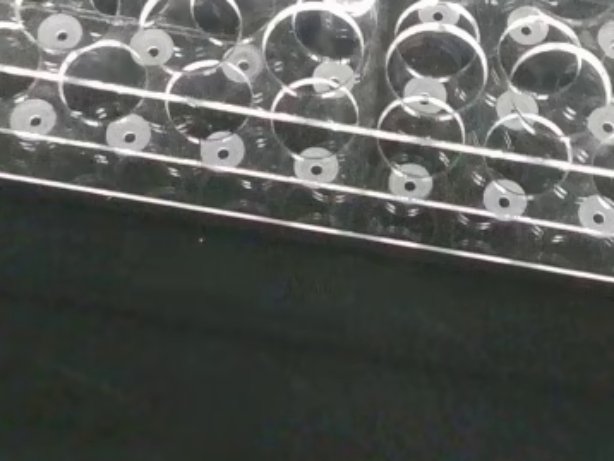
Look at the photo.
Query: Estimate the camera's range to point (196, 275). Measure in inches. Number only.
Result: 10.2
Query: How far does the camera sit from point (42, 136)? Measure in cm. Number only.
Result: 26.3
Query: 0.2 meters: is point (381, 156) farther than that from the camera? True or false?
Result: True
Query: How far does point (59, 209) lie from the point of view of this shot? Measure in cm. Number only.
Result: 26.3
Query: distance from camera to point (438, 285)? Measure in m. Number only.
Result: 0.257
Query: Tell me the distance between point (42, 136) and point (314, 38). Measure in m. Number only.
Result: 0.078
